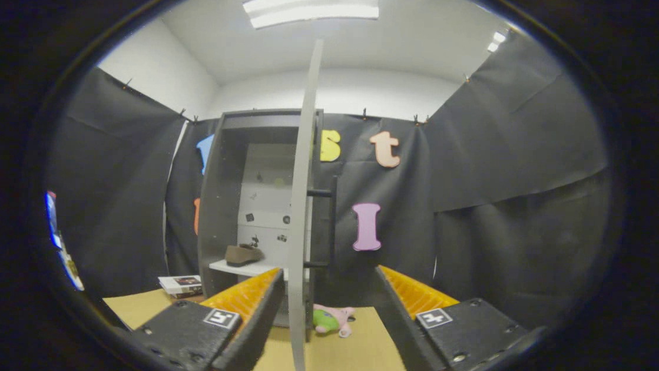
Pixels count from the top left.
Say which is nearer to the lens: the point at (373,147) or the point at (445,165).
The point at (445,165).

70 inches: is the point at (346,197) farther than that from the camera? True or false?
False.

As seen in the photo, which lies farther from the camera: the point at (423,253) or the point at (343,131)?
The point at (343,131).

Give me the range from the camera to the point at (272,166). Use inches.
33.7 inches.

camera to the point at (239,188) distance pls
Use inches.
31.7 inches.

